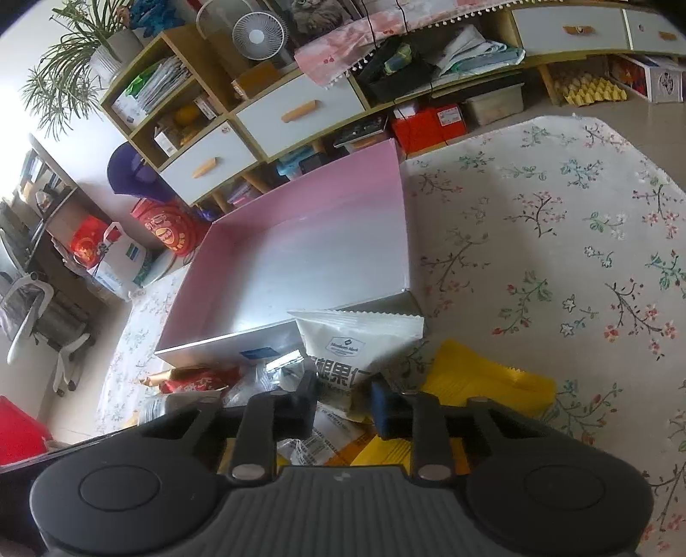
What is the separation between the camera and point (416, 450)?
0.215 feet

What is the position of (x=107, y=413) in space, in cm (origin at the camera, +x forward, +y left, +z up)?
(34.8, 34.3, -16.1)

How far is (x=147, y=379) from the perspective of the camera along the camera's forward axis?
0.268 meters

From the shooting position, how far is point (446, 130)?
0.850m

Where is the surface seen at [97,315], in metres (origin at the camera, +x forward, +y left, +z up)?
(1.715, 1.699, -0.086)

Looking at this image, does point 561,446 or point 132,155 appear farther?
point 132,155

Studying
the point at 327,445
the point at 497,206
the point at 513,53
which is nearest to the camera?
the point at 327,445

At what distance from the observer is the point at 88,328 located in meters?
1.648

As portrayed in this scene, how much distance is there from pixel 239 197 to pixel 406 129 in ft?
2.169

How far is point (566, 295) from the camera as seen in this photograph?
0.160 meters

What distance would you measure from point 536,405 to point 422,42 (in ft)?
3.195

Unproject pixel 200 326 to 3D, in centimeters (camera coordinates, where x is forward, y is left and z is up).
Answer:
(31.7, 15.4, -2.5)

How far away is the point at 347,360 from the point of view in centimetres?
13.3

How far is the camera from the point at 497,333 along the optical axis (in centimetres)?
17.2

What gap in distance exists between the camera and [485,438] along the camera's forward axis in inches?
2.63

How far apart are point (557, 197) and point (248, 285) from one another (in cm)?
30.1

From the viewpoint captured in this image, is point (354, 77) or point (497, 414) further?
point (354, 77)

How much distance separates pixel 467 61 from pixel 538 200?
0.776 metres

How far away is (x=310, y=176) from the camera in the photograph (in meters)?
0.318

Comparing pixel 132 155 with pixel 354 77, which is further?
pixel 132 155

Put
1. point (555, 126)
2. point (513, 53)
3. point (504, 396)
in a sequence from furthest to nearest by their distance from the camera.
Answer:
1. point (513, 53)
2. point (555, 126)
3. point (504, 396)

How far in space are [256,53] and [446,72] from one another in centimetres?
58.7

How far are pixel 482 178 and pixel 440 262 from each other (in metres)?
0.104
